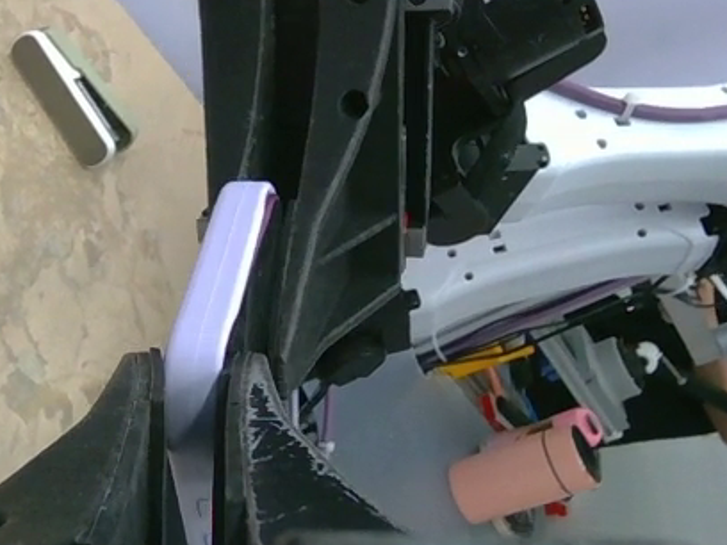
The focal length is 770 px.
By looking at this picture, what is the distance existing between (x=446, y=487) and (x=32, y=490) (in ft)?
2.527

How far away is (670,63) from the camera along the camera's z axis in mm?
724

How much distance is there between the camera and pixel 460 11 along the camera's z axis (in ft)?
0.985

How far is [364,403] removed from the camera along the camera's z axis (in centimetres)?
73.5

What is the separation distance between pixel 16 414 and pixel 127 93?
0.323m

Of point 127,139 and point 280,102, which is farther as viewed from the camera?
point 127,139

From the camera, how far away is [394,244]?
24.1cm

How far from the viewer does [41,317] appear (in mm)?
431

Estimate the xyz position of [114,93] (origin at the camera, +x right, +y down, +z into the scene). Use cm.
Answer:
(-20.5, -14.7, 60.3)

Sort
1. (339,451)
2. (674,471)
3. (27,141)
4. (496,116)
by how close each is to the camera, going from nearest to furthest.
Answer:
1. (496,116)
2. (27,141)
3. (339,451)
4. (674,471)

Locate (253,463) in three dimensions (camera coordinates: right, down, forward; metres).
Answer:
(-0.013, 0.023, 0.092)

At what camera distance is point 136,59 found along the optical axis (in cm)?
65.7

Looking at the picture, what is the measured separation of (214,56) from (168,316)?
34.8cm

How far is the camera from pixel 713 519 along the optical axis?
9.276ft

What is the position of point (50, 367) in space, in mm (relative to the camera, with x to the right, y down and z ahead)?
(-181, 56, 423)

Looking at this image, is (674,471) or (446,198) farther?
(674,471)

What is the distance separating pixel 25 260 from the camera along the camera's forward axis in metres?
0.439

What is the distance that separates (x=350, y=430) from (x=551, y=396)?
2.665 feet

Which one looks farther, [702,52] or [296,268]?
[702,52]

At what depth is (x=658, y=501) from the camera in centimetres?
291.9

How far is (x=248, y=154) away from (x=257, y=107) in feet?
0.048

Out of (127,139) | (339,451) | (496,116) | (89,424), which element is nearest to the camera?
(89,424)

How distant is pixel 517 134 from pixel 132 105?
14.76 inches
